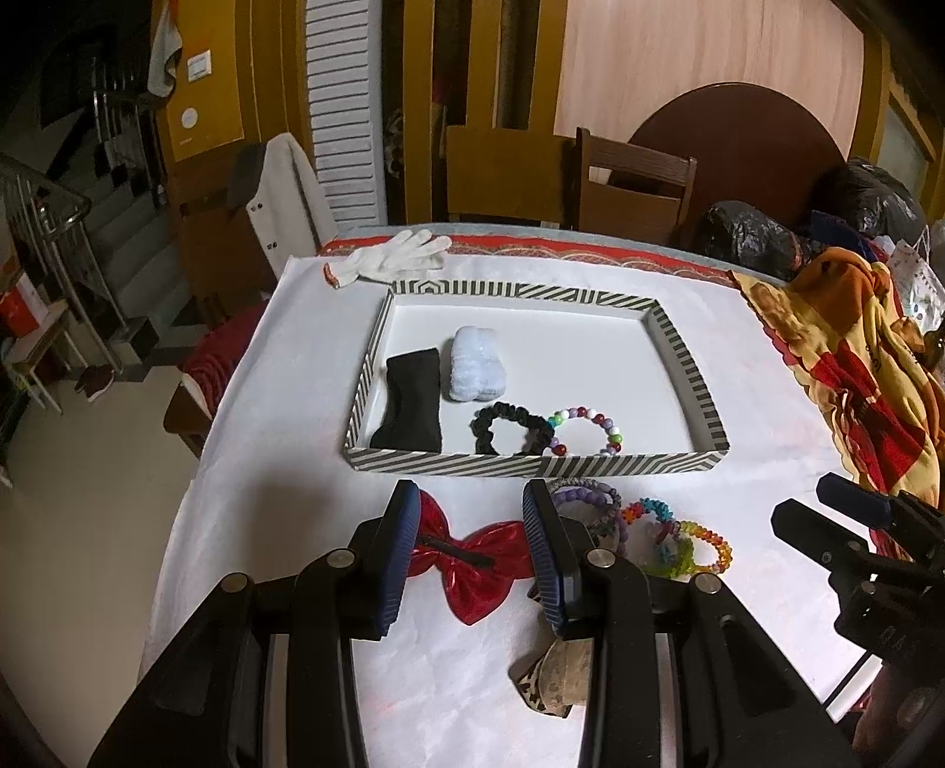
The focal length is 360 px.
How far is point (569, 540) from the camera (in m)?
0.085
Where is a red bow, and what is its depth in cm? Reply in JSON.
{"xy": [472, 550], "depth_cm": 23.6}
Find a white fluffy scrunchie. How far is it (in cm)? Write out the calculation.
Location: (475, 370)
Endpoints: (451, 363), (501, 363)
Apparent size = 501 - 451 = 50 px
True size ≈ 4.6 cm
Depth = focal length × true size / apparent size = 360 × 4.6 / 50 = 33.1 cm
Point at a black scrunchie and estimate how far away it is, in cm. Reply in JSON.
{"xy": [511, 429], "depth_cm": 31.6}
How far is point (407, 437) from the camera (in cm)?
26.9
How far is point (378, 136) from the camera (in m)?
0.885
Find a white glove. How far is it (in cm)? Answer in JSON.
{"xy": [395, 257], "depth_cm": 48.8}
